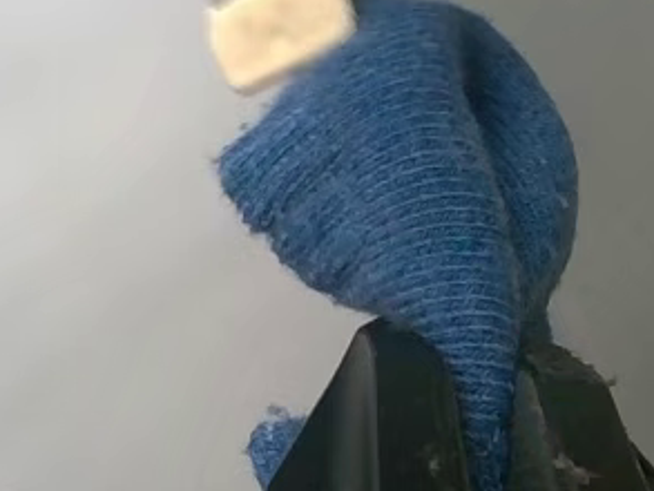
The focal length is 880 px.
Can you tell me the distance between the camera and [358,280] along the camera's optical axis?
9.2 centimetres

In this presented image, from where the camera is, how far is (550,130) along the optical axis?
111mm

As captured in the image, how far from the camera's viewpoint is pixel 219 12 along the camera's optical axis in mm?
127

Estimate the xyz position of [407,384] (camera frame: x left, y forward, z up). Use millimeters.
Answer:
(-7, 77, -12)

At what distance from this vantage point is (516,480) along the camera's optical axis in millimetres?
74

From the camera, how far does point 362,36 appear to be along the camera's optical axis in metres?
0.107

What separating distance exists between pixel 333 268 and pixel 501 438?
0.089ft

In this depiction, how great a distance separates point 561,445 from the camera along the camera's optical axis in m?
0.071

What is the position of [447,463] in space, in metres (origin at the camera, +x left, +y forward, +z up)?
(-0.010, 0.069, -0.017)

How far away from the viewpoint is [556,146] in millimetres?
111

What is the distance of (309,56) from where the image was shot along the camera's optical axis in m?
0.117

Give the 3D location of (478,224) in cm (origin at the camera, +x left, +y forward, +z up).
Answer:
(-1.6, 9.0, 0.2)

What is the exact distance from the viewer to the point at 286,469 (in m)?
0.074
